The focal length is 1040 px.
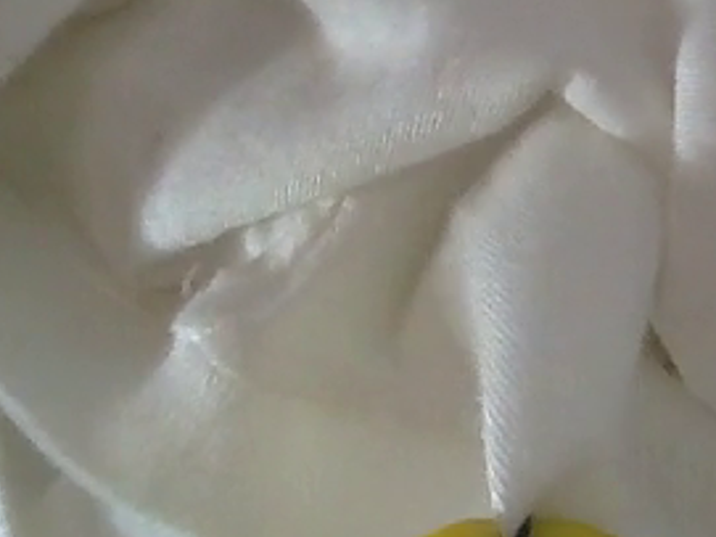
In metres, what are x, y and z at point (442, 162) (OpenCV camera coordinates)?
(0.011, -0.013, 0.127)

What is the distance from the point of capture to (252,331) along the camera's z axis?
0.137m

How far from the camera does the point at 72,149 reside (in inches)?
6.52

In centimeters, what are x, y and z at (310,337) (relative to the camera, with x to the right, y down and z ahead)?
(-0.6, 0.8, 13.4)

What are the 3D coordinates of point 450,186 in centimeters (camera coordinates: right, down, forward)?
(1.2, -1.0, 12.7)

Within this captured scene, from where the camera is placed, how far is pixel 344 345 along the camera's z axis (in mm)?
132

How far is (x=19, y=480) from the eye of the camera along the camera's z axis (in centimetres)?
16.2

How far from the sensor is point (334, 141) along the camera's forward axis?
13.3cm

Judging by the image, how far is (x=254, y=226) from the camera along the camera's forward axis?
0.142 metres

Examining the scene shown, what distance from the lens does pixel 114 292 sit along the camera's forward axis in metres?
0.159

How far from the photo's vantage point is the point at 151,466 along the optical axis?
0.462 feet

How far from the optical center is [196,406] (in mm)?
141
